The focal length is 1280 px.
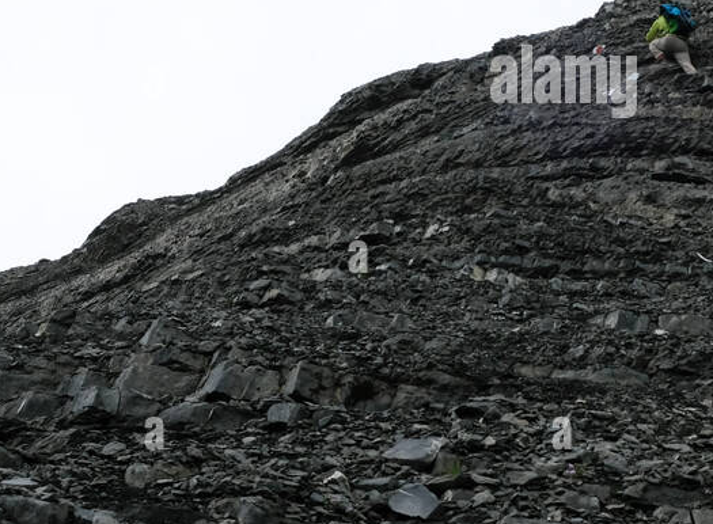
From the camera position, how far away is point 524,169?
83.4 ft

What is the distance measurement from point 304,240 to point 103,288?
5.37 metres

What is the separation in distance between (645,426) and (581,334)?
9.78 ft

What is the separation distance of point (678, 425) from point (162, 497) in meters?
6.42

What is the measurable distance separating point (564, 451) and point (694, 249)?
7849mm

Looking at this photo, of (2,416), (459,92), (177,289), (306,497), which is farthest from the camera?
(459,92)

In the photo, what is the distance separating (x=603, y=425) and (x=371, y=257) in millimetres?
7140

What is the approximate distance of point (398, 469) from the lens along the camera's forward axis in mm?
14862

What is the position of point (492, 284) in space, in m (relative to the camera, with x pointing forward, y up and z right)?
(20.55, -0.37, 2.17)

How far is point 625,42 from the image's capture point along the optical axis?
2955cm

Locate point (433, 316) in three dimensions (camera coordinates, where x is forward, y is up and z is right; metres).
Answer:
(19.48, -0.83, 1.18)

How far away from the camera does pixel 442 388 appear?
17374 millimetres

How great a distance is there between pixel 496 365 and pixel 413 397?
4.86ft

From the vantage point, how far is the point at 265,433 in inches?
631

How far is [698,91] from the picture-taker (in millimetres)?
26759

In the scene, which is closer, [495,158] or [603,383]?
[603,383]

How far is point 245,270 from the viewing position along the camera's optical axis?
21991 mm

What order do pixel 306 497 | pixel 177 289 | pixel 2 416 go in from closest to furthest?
pixel 306 497 < pixel 2 416 < pixel 177 289

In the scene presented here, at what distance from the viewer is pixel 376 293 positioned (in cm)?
2031

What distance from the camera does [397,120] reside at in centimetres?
2901

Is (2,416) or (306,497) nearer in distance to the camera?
(306,497)

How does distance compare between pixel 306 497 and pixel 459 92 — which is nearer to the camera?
pixel 306 497

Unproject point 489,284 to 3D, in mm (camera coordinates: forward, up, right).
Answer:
(20558, -367, 2132)
